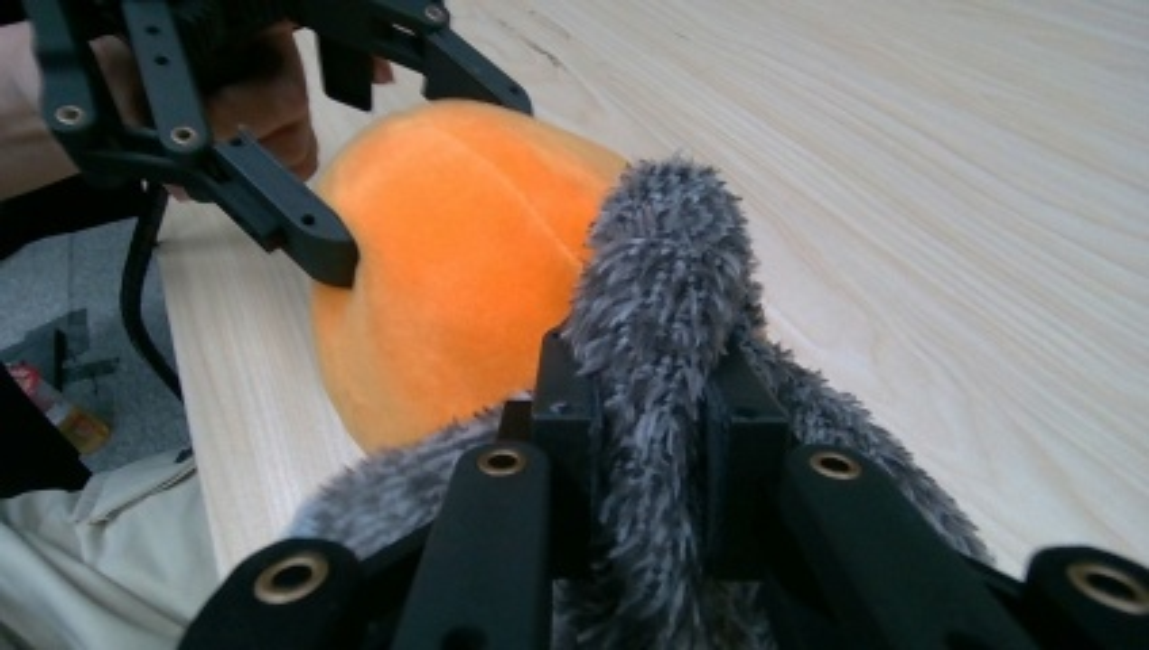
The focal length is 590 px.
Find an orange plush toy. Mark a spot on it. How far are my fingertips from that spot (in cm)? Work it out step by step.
Where the fingertips would meet: pixel (620, 359), depth ≈ 11.2 cm
Orange plush toy: pixel (464, 190), depth ≈ 11.5 cm
Ahead = object depth - fingertip depth = 11.5 - 11.2 = 0.3 cm
Right of the fingertips ≈ -3.0 cm
Down from the fingertips ≈ -3.3 cm
Total distance = √(ahead² + right² + down²) = √(0.3² + (-3.0)² + (-3.3)²) = 4.5 cm
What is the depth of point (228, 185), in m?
0.14
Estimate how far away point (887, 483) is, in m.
0.06
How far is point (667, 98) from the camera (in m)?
0.35
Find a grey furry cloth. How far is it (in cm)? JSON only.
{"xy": [667, 301], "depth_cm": 8.4}
